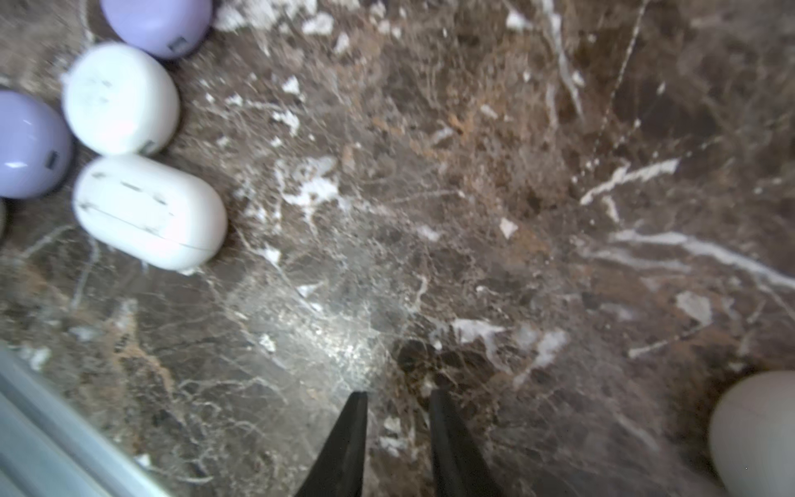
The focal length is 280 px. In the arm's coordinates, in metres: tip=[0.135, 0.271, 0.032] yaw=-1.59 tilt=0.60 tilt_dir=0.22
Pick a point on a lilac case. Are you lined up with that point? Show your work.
Lilac case: at (164, 26)
Where the gripper would land if it went straight down: (404, 385)
Offset right in the image ≈ -0.109 m
Offset up in the image ≈ 0.147 m
Image right, in the arm's axes = (cos(yaw), sin(yaw)) = (cos(-1.59), sin(-1.59)) = (-0.019, -1.000)
Image up, in the arm's axes = (-sin(yaw), cos(yaw)) = (1.000, -0.019)
Move = offset right × image right + offset up × image up = -0.109 × (-0.019, -1.000) + 0.147 × (1.000, -0.019) = (0.149, 0.106) m
Target = tip + move = (0.135, 0.271) + (0.149, 0.106) = (0.284, 0.377) m
Length of the move = √(0.149² + 0.106²) = 0.183 m
Lined up (within 0.02 m)? 0.183 ≥ 0.02, so no
